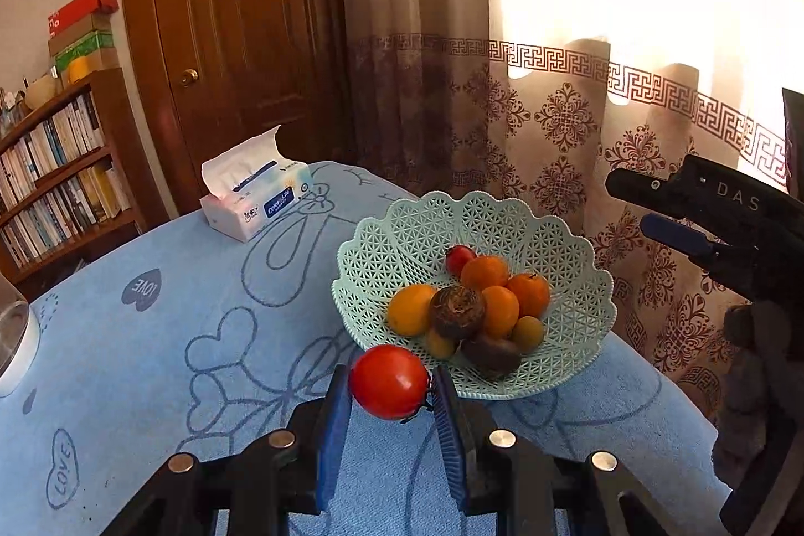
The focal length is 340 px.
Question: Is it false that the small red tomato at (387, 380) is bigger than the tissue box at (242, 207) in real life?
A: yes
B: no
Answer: A

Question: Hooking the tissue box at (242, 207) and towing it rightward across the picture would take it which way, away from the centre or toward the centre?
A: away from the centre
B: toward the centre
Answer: B

